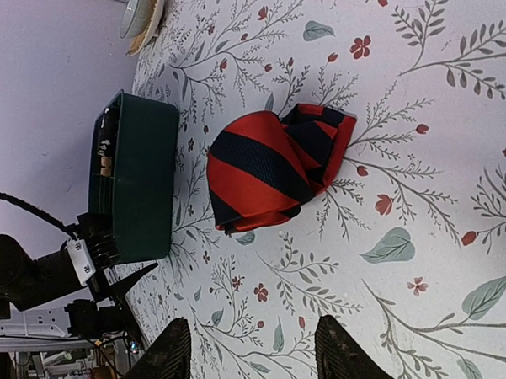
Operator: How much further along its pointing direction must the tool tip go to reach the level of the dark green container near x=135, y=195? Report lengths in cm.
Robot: 24.3 centimetres ahead.
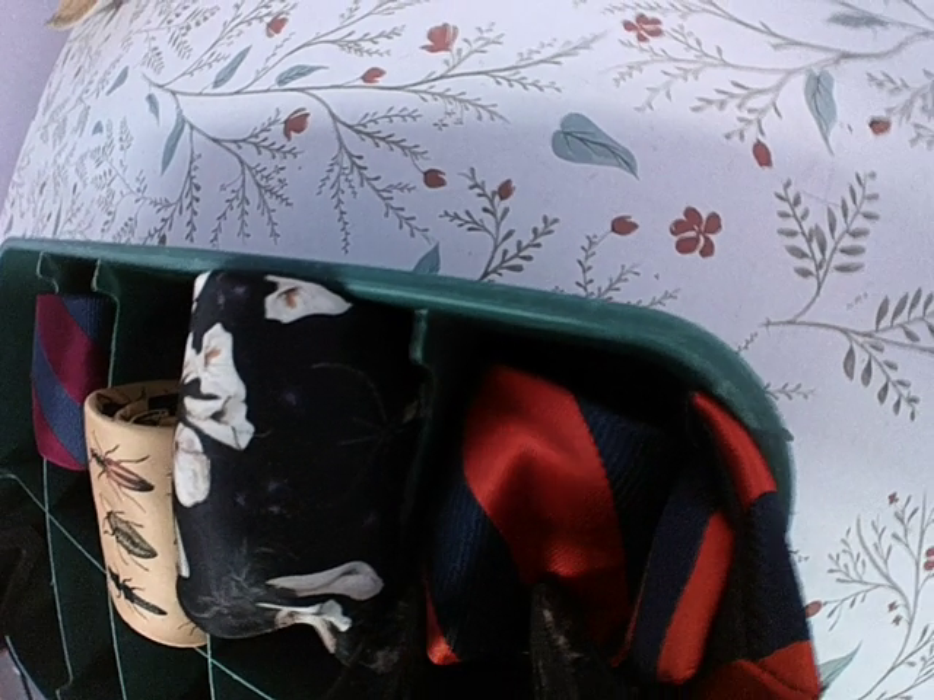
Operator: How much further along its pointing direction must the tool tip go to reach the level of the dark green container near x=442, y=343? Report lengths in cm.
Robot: 2.4 centimetres ahead.
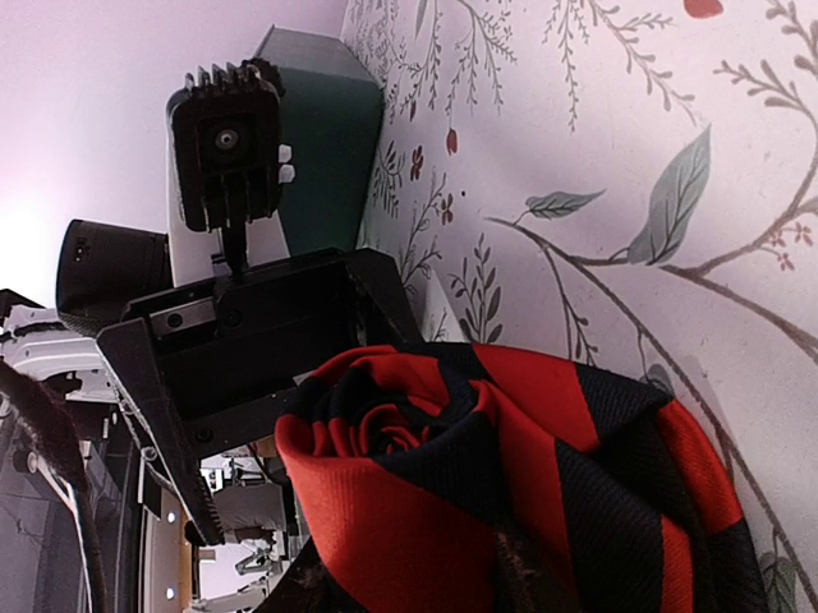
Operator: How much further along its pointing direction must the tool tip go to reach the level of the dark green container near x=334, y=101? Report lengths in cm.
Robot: 20.0 centimetres ahead.
